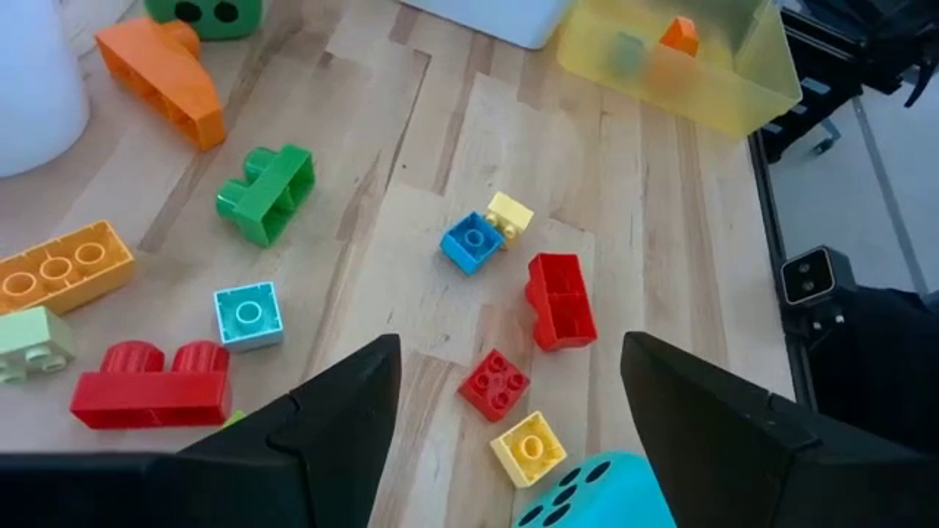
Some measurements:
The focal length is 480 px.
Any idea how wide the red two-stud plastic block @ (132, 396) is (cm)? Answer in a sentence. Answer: From the image, the width of the red two-stud plastic block @ (132, 396) is estimated at 4.3 cm.
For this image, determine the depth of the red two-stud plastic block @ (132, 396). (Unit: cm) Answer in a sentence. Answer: In this image, the depth of the red two-stud plastic block @ (132, 396) is roughly 22.5 cm.
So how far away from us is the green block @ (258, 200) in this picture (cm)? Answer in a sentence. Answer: The range from the camera to the green block @ (258, 200) is 29.2 cm.
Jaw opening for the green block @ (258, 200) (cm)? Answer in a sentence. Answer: The span of the green block @ (258, 200) from edge to edge is 4.2 cm.
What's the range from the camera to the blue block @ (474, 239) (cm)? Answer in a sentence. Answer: The distance from the camera to the blue block @ (474, 239) is 34.5 cm.
